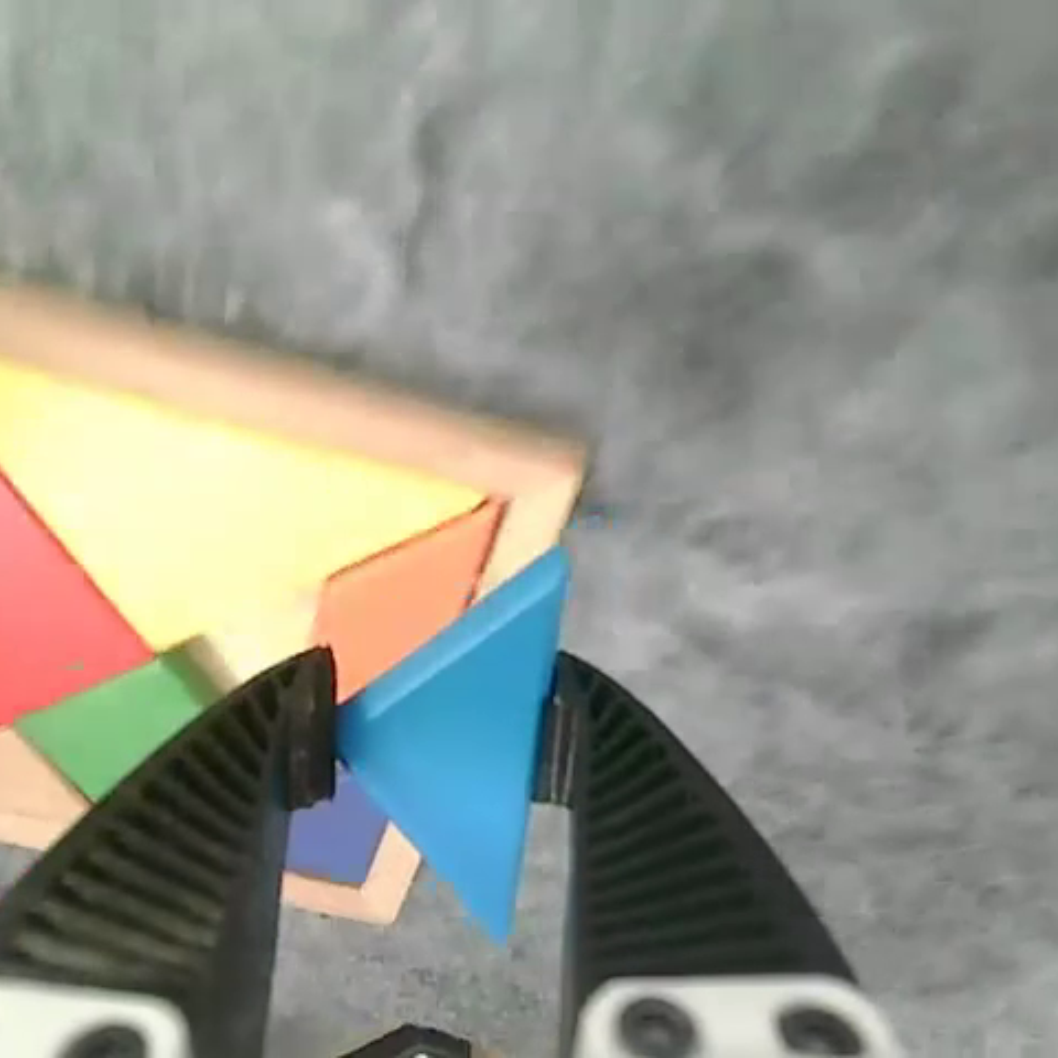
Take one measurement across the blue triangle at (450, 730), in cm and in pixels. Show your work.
Real span ≈ 2.5 cm
Endpoints: (340, 712), (535, 744)
Apparent span = √((535 − 340)² + (744 − 712)²) = 198 px
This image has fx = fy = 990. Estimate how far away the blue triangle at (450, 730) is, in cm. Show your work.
Depth = focal length × real span / apparent span = 990 × 2.5 / 198 = 12.5 cm
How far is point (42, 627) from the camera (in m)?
0.189
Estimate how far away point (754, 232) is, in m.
0.157
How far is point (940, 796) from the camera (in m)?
0.211
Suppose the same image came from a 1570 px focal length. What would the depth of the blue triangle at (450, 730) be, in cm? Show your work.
Depth = focal length × real span / apparent span = 1570 × 2.5 / 198 = 19.8 cm
